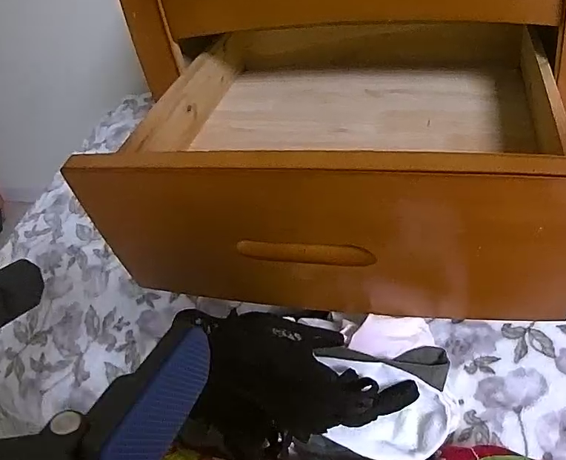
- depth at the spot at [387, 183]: 0.238 m.
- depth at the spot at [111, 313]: 0.570 m.
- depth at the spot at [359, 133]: 0.420 m.
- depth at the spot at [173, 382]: 0.102 m.
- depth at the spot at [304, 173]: 0.252 m.
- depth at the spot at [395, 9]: 0.346 m.
